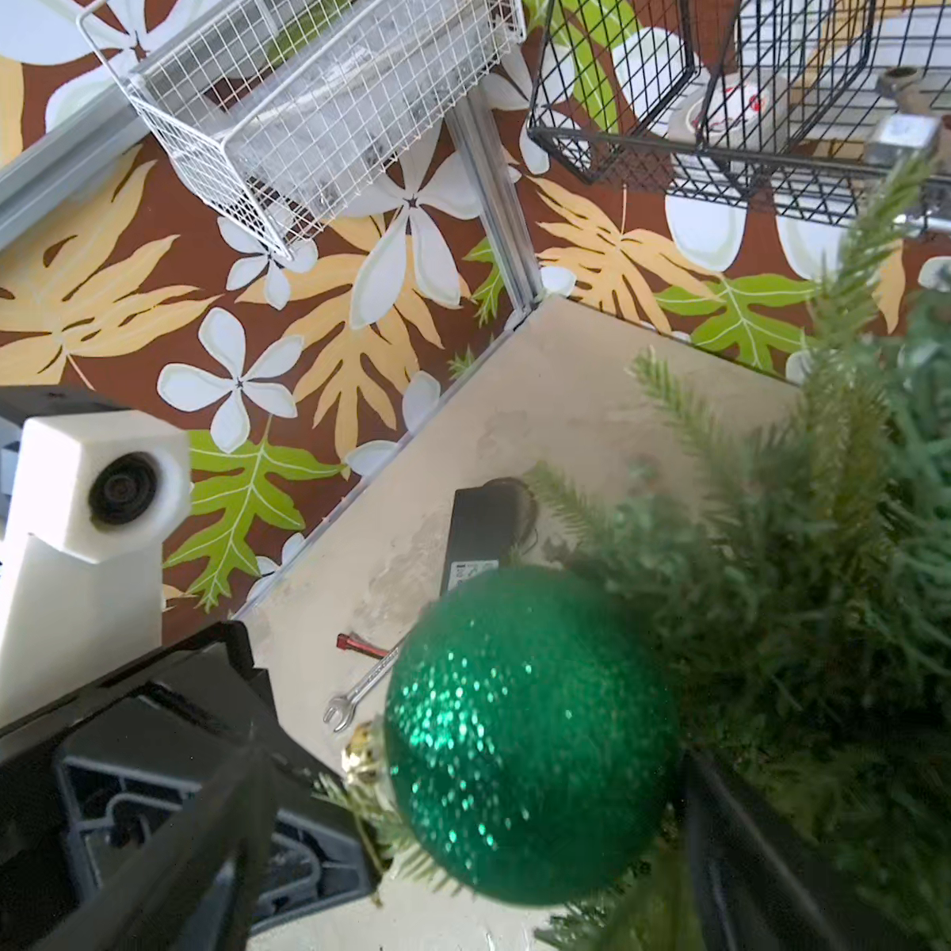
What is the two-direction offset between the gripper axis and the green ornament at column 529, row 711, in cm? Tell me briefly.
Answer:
About 0.8 cm to the right and 2.0 cm up.
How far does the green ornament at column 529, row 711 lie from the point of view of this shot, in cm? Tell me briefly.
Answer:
8.3 cm, roughly.
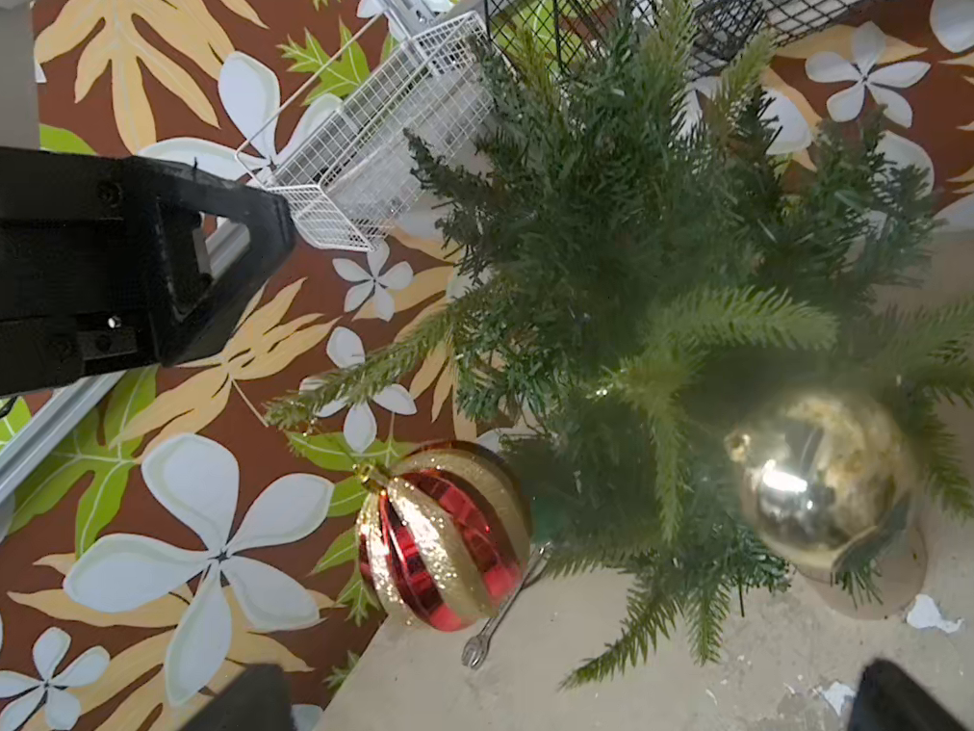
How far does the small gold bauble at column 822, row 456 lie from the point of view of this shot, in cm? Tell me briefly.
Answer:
25.7 cm, roughly.
